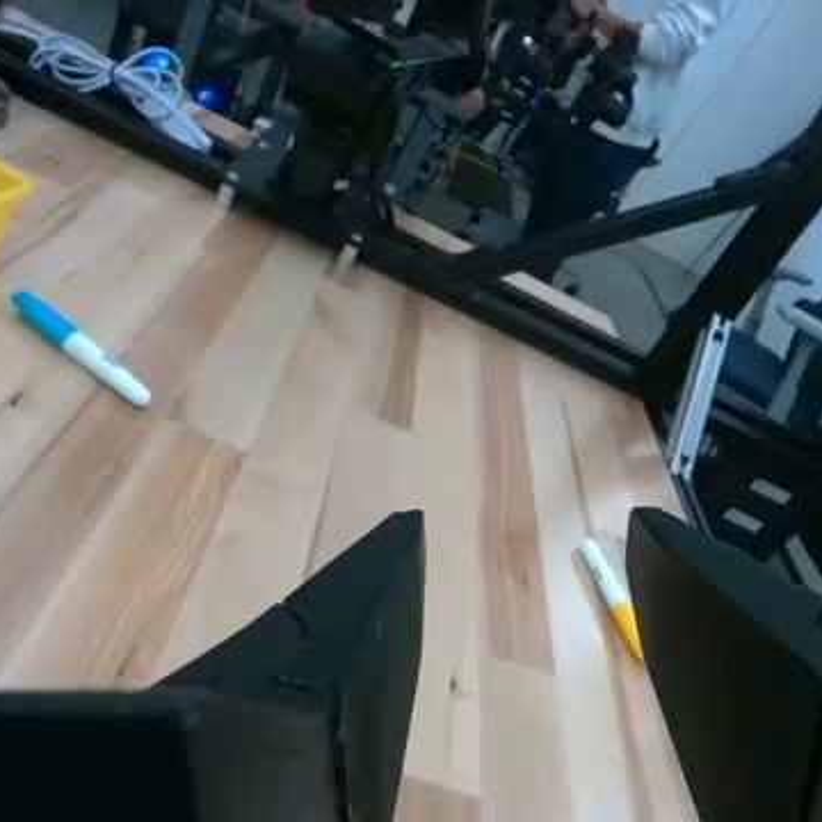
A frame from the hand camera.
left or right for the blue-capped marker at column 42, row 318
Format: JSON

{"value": "left"}

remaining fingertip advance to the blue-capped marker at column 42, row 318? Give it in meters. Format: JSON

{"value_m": 0.263}

